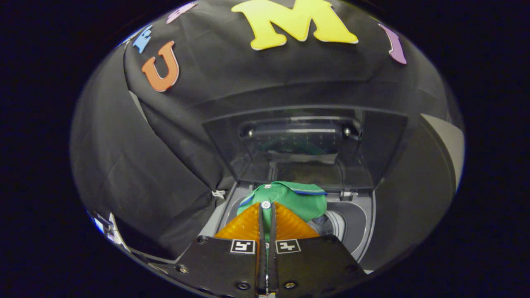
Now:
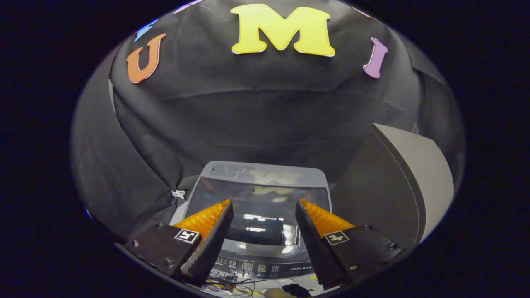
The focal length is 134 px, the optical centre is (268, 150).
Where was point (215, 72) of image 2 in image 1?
[241, 71]
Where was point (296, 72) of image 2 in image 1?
[325, 62]
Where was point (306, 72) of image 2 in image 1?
[335, 61]
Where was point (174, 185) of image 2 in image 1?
[214, 185]
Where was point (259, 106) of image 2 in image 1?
[295, 101]
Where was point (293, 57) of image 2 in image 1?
[317, 47]
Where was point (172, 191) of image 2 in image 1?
[212, 192]
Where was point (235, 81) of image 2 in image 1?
[265, 78]
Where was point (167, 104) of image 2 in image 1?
[198, 109]
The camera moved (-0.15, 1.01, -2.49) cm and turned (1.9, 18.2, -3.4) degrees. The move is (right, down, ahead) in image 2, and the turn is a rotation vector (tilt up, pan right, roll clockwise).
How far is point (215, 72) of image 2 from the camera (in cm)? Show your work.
Same point in image 1: (241, 71)
Lens distortion: too large to triangulate
Depth by eye ≈ 37.1 cm
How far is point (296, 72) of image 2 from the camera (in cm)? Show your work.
Same point in image 1: (325, 62)
Lens distortion: too large to triangulate
Depth by eye ≈ 39.1 cm
